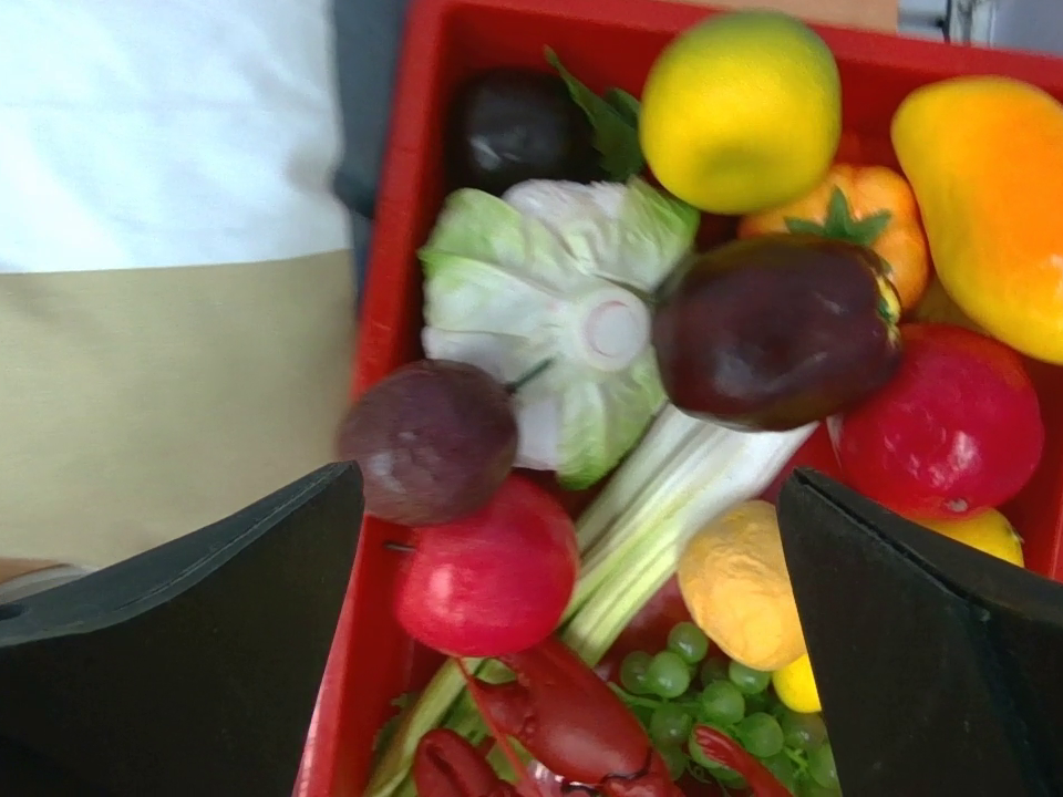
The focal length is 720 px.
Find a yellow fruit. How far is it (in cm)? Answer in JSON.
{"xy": [741, 95], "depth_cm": 23.9}
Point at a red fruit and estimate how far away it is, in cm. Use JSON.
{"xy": [938, 444], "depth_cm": 25.1}
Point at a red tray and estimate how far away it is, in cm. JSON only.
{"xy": [466, 34], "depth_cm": 28.9}
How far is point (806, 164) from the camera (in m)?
0.261
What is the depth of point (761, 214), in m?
0.293
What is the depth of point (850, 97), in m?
0.296
